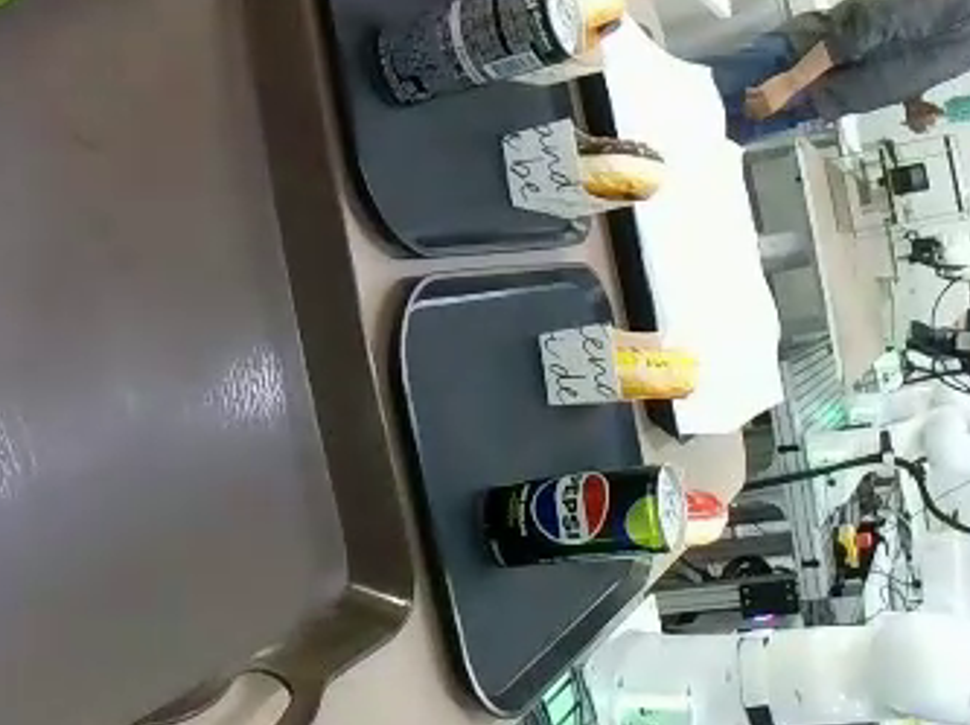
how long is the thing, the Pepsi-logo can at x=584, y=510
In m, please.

0.120 m

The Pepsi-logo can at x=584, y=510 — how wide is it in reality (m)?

0.046 m

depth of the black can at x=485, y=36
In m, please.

0.542 m

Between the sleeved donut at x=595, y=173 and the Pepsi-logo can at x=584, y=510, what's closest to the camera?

the Pepsi-logo can

